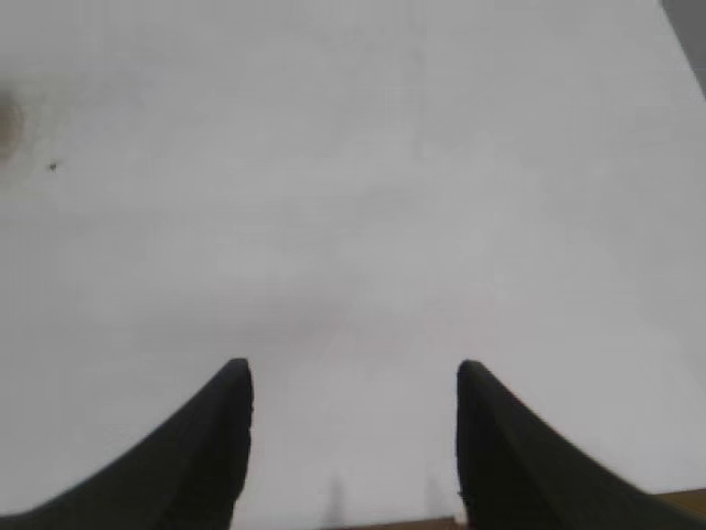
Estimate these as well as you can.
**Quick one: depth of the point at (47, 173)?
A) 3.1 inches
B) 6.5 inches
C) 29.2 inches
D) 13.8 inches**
D)

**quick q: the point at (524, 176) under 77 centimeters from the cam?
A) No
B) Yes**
B)

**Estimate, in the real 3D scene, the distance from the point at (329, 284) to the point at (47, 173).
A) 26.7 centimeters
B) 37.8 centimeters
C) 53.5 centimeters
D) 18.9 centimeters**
D)

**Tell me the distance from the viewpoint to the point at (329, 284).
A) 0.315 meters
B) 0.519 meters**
A)

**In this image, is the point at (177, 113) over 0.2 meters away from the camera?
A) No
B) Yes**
B)

